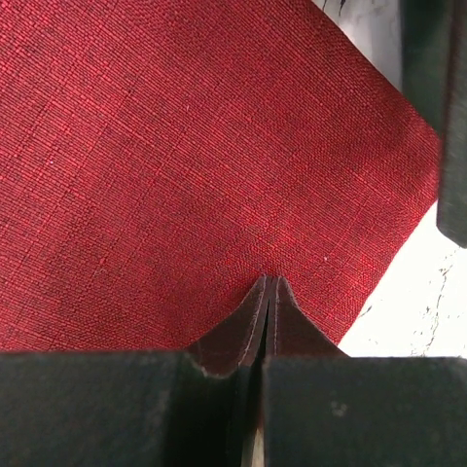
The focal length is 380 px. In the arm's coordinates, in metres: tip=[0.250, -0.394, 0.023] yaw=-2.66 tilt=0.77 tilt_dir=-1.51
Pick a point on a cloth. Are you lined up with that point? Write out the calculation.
Cloth: pixel (169, 146)
Spot straight below the gripper: (272, 286)
Offset right in the image ~ -0.036 m
Offset up in the image ~ 0.053 m
Image right, in the arm's axes = (cos(yaw), sin(yaw)) = (cos(-2.66), sin(-2.66)) = (-0.886, -0.463)
Image up, in the arm's axes = (-sin(yaw), cos(yaw)) = (0.463, -0.886)
Move = offset right * image right + offset up * image up = -0.036 * (-0.886, -0.463) + 0.053 * (0.463, -0.886) = (0.056, -0.030) m
Target = tip + move = (0.250, -0.394) + (0.056, -0.030) = (0.306, -0.424) m
Distance to move = sqrt(0.056**2 + (-0.030)**2) = 0.064 m
Lined up (within 0.02 m)? 0.064 >= 0.02, so no
